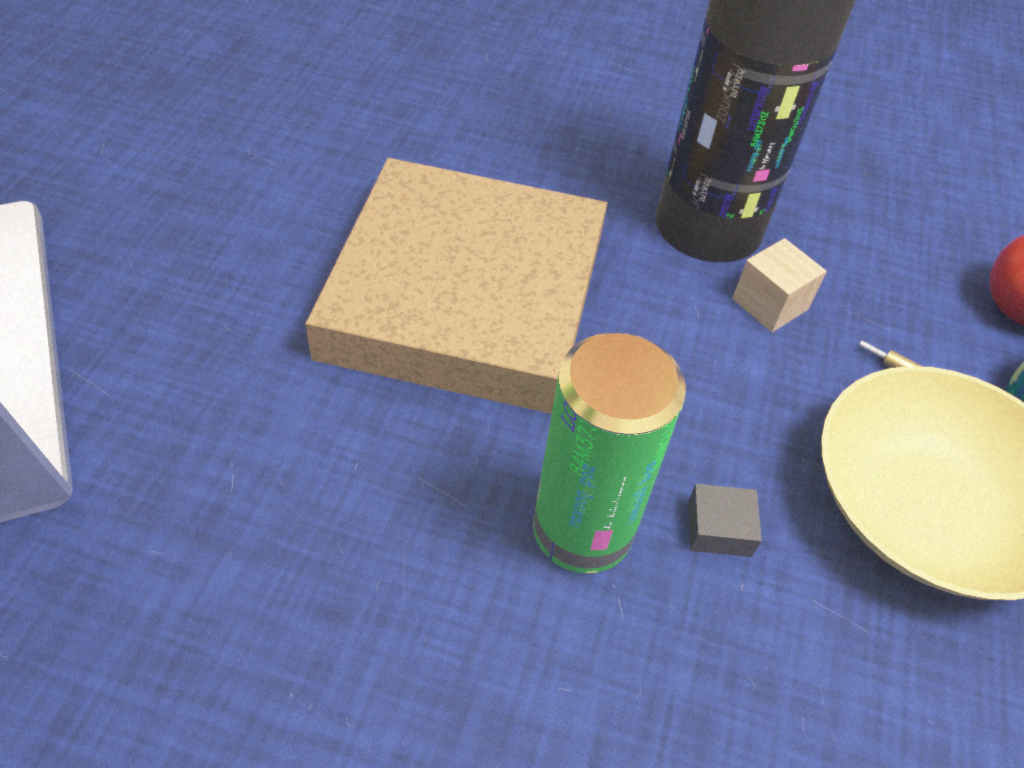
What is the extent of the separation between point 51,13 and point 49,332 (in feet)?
1.182

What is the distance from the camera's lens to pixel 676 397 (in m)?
0.370

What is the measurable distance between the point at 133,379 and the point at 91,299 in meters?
0.072

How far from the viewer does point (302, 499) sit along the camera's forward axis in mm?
481

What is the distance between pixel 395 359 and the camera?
518 mm

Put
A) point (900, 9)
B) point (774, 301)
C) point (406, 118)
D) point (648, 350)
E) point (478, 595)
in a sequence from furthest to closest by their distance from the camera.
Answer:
point (900, 9), point (406, 118), point (774, 301), point (478, 595), point (648, 350)

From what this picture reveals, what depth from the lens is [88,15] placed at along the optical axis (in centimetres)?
73.9

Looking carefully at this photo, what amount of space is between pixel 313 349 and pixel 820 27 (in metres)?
0.328

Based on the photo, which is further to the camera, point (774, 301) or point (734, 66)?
point (774, 301)

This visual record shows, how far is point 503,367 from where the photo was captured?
50.2 cm

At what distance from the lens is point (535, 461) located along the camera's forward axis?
50.5 cm

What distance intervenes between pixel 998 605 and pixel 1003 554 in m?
0.028

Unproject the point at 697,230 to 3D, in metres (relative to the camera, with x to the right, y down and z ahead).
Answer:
(0.121, -0.100, 0.595)

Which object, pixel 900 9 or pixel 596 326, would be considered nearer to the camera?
pixel 596 326

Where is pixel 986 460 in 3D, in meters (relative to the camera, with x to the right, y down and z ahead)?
(0.269, 0.043, 0.515)

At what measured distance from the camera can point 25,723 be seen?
403 mm

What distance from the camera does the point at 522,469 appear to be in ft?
1.646
